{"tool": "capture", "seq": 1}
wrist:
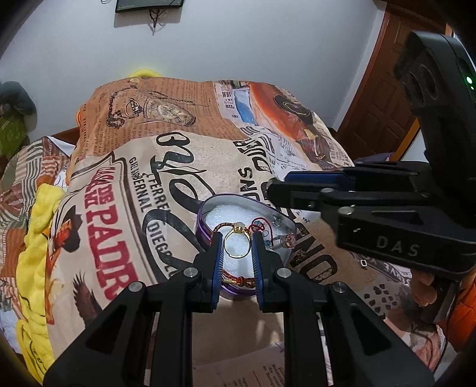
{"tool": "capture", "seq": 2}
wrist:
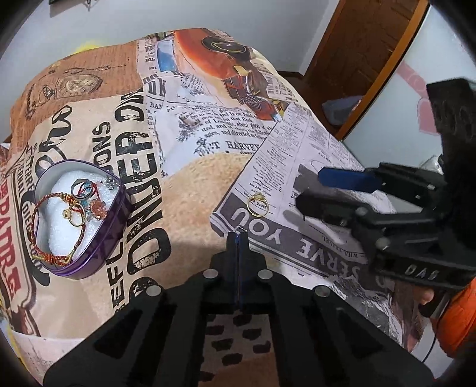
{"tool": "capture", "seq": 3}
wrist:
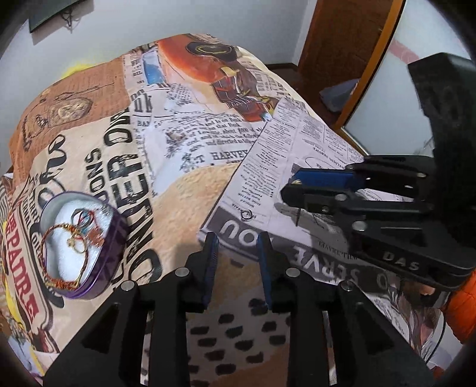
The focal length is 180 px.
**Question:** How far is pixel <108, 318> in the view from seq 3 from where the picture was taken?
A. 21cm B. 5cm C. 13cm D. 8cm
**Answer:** B

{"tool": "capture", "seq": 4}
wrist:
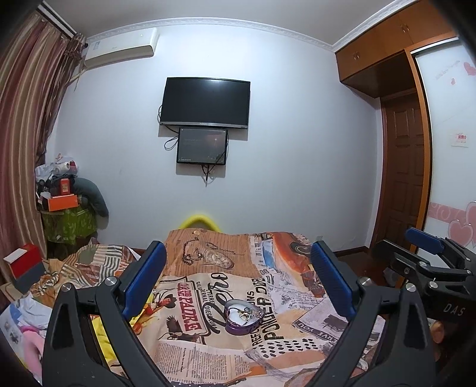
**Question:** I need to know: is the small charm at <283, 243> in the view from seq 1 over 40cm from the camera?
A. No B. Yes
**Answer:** A

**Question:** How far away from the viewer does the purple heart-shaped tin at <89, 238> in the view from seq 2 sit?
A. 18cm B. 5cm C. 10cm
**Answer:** C

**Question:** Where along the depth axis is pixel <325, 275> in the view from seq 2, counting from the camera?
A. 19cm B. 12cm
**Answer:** B

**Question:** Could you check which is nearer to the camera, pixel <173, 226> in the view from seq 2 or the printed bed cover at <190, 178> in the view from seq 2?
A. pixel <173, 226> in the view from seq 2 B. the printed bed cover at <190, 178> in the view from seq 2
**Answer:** A

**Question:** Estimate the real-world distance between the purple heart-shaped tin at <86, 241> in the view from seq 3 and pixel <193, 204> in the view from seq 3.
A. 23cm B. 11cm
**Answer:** B

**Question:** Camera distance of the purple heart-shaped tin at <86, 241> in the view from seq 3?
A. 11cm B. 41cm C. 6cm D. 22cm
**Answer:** A

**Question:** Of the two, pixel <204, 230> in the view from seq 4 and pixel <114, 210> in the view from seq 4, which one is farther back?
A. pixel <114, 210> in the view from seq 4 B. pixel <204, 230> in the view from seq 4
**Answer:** A

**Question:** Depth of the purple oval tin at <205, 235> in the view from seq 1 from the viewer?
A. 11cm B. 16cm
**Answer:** B

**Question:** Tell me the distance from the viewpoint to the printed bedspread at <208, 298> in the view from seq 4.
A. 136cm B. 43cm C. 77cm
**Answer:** B

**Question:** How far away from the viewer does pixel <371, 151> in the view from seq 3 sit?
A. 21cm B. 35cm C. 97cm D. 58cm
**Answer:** C

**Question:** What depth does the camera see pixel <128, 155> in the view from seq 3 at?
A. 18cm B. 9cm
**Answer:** A

